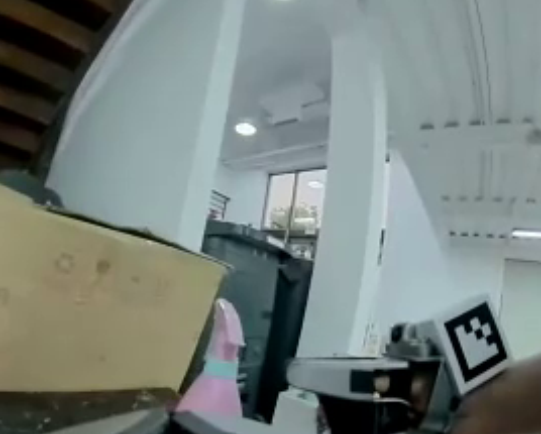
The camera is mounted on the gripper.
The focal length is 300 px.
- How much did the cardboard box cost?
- The photo can't tell me that.
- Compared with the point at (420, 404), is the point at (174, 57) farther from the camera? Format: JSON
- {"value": true}
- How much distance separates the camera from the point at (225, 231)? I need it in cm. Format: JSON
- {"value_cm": 112.8}
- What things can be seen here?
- A cardboard box, a pink object, a dark bin, white pillars, a window, ceiling lights and a black-and-white marker.
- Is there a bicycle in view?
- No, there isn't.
